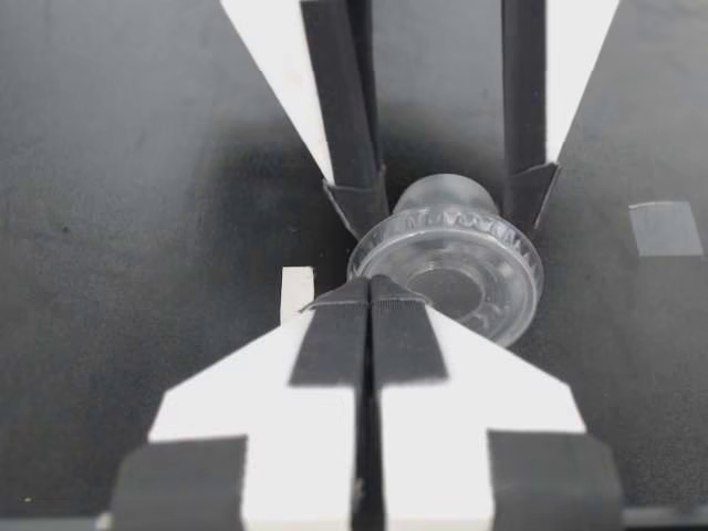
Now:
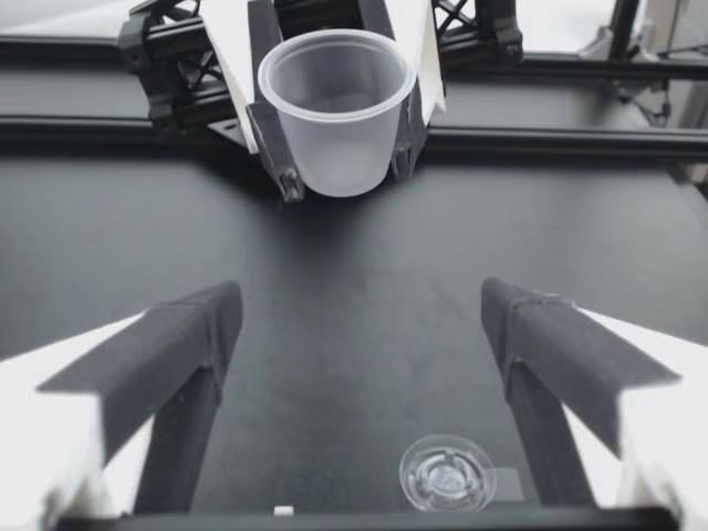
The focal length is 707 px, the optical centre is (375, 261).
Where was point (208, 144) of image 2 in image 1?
out of view
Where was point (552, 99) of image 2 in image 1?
out of view
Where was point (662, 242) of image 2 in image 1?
out of view
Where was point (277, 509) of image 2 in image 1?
[283, 270]
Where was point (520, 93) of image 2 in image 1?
out of view
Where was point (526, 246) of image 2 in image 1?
out of view
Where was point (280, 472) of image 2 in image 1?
[287, 208]
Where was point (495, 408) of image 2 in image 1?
[649, 100]
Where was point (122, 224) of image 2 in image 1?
out of view
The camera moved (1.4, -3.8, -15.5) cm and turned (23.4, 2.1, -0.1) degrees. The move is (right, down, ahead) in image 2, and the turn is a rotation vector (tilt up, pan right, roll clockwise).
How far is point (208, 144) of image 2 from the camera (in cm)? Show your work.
In image 1: out of view, so can't triangulate
Depth by eye ≈ 58.0 cm
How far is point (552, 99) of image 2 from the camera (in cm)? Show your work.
In image 1: out of view, so can't triangulate
Depth by eye ≈ 68.3 cm
